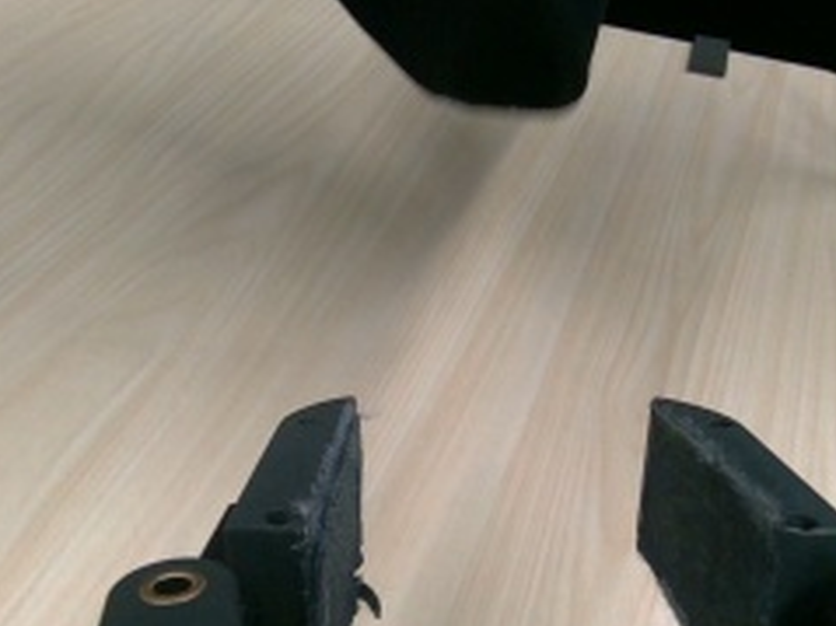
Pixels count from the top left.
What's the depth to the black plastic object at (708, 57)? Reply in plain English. Maybe 42.9 cm.
